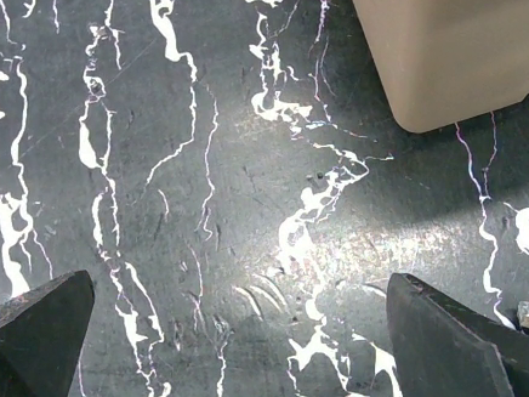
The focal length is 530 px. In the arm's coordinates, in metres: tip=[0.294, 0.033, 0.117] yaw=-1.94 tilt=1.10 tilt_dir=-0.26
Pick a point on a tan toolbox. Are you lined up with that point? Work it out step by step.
Tan toolbox: pixel (505, 7)
Where the gripper would land if lowered straight down: (292, 306)
Error right in the picture ≈ 0.080 m
Error up in the picture ≈ 0.074 m
Picture right, in the arm's axes = (cos(yaw), sin(yaw)) = (cos(-1.94), sin(-1.94)) = (-0.361, -0.933)
Picture up, in the arm's axes = (-sin(yaw), cos(yaw)) = (0.933, -0.361)
Move = error right × picture right + error up × picture up = 0.080 × (-0.361, -0.933) + 0.074 × (0.933, -0.361) = (0.040, -0.101) m
Goal = tip + move = (0.294, 0.033) + (0.040, -0.101) = (0.334, -0.068) m
Distance to move = √(0.040² + (-0.101)²) = 0.109 m
Lined up (within 0.02 m)? 0.109 ≥ 0.02, so no
